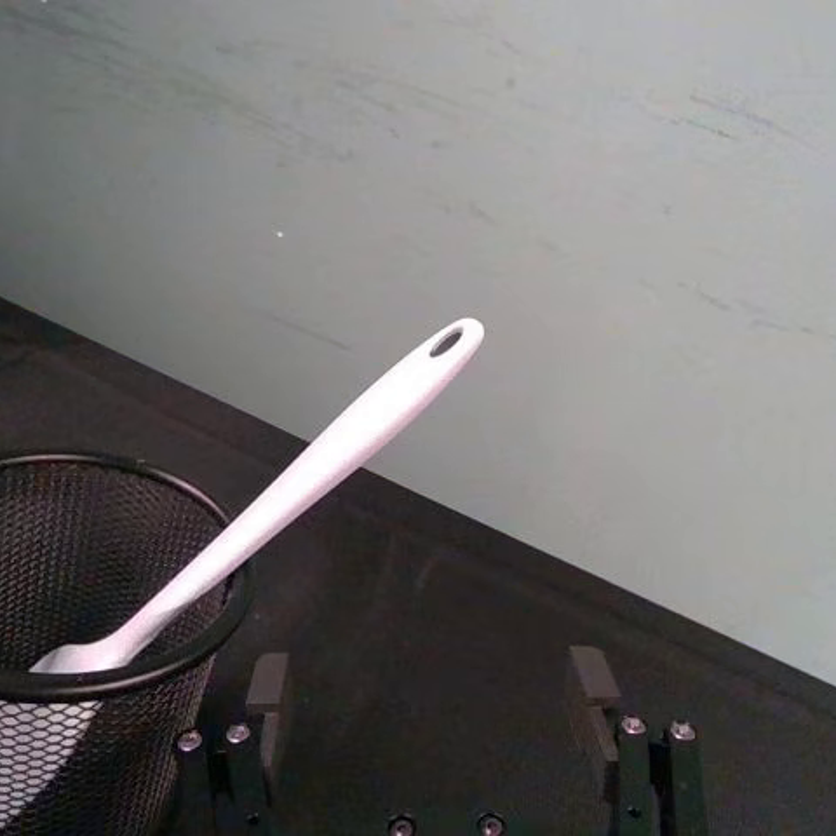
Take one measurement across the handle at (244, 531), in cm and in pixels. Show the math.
Physical size ≈ 12.8 cm
Opposite edges: (113, 646), (482, 324)
Size in the image = √((482 - 113)² + (646 - 324)²) = 490 px
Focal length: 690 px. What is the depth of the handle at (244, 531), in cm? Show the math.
Distance = focal length · physical size / size in the image = 690 · 12.8 / 490 = 18.0 cm
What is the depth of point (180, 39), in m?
0.69
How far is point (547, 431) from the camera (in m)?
0.72
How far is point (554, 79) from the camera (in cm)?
60.3
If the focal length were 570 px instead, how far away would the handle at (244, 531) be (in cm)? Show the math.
Distance = focal length · physical size / size in the image = 570 · 12.8 / 490 = 14.9 cm
